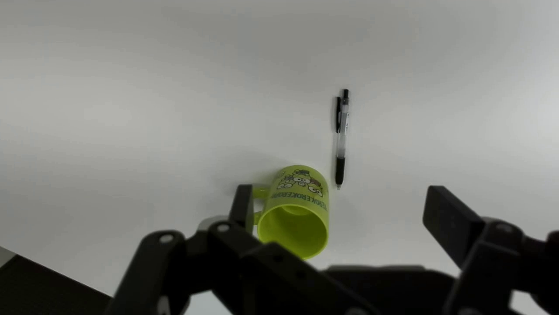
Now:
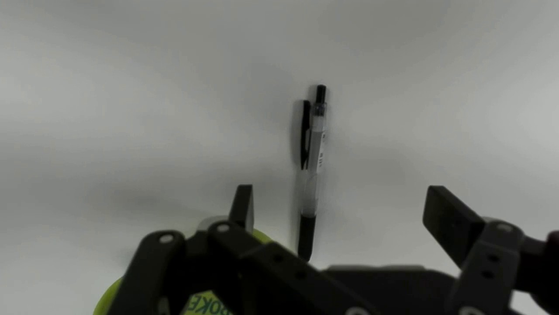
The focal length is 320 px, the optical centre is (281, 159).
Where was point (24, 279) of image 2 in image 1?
[180, 203]
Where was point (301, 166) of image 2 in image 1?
[336, 131]
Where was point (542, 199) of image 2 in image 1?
[469, 143]
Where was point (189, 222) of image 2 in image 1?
[275, 165]
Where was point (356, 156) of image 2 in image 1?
[365, 124]
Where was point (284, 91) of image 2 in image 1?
[327, 93]
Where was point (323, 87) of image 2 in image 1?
[347, 91]
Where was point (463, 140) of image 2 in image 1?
[422, 113]
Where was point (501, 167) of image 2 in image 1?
[444, 127]
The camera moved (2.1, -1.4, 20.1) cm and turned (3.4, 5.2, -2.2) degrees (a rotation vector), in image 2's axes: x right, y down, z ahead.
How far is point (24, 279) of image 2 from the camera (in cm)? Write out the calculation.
In image 1: (180, 203)
Lens distortion: small
With the camera's turn undone = (180, 203) rotated by (-3.4, -5.2, 2.2) degrees = (144, 220)
Shift in x = 144 − 24 = 120 px
Pixels from centre = 144 − 281 = -137 px
Depth = (focal length × move right − pixels from centre × move ahead) ÷ shift = (320 × 2.1 − (-137) × 20.1) ÷ 120 = (672 − (-2753.7)) ÷ 120 = 3425.7 ÷ 120 = 28.5 cm
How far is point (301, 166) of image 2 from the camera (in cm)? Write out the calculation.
In image 1: (336, 131)
Lens distortion: small
With the camera's turn undone = (336, 131) rotated by (-3.4, -5.2, 2.2) degrees = (307, 152)
Shift in y = 152 − 166 = -14 px
Pixels from centre = 152 − 159 = -7 px
Depth = (focal length × move down − pixels from centre × move ahead) ÷ shift = (320 × (-1.4) − (-7) × 20.1) ÷ (-14) = (-448 − (-140.7)) ÷ (-14) = -307.3 ÷ (-14) = 21.9 cm
